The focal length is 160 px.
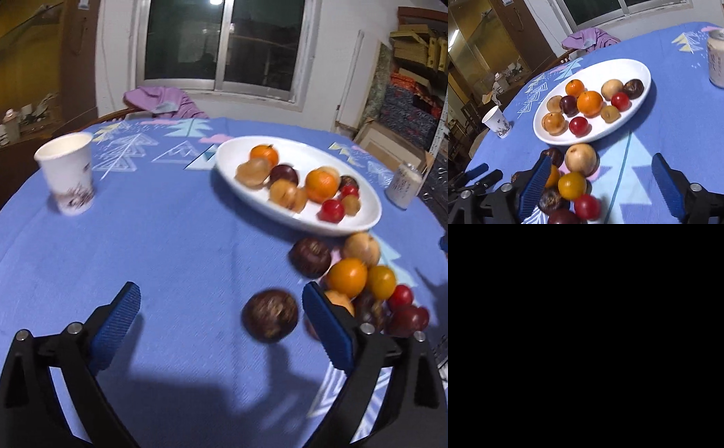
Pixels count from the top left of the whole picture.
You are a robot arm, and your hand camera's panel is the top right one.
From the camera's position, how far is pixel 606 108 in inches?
9.70

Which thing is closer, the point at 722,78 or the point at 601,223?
the point at 601,223

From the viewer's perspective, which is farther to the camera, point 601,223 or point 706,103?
point 706,103

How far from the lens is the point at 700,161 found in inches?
5.57

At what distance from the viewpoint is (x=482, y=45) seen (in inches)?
49.50

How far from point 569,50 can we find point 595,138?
113.8 cm

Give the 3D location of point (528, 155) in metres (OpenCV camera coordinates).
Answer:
(-0.123, 0.090, 0.313)

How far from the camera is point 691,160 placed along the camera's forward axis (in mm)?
149

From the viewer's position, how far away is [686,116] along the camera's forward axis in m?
0.198

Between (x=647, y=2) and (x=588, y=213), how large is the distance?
1.502 meters

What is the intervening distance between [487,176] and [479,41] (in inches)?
63.50

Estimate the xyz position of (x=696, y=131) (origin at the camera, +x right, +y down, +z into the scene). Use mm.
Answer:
(146, 26, 173)

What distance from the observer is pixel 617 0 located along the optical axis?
45.29 inches

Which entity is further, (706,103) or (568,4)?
(568,4)

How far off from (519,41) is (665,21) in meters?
1.233

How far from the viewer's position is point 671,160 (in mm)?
164

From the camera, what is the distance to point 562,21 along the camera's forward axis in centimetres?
134.7
